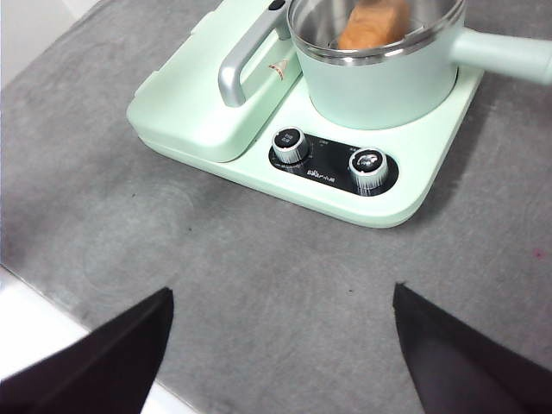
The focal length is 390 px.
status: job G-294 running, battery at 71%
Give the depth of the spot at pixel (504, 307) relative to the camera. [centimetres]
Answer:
32.0
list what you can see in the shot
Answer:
A mint-green cooking appliance with a handled pot and two knobs, an orange-brown item in the pot, a grey surface and two dark gripper fingers.
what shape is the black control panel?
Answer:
It's a long strip with rounded ends.
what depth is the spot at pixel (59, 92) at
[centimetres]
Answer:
68.5
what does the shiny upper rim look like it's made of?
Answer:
Metal
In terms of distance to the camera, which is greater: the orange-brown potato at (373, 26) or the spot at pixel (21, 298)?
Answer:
spot at pixel (21, 298)
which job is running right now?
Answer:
Job G-294 is running.
